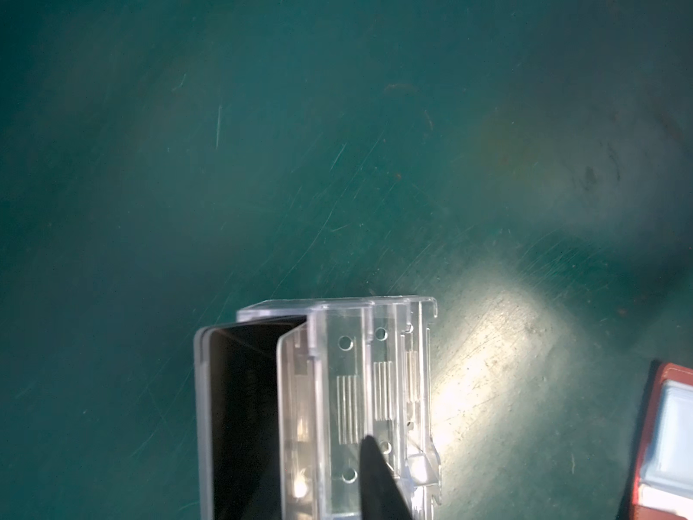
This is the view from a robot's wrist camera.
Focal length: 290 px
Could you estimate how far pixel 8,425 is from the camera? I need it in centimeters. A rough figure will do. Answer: 14 cm
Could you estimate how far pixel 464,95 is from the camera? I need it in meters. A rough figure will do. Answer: 0.21 m
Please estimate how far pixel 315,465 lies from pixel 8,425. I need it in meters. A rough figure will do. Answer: 0.18 m
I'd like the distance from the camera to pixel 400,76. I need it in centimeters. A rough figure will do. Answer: 20 cm
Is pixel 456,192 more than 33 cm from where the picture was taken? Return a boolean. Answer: false
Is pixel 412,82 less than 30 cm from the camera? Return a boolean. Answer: true
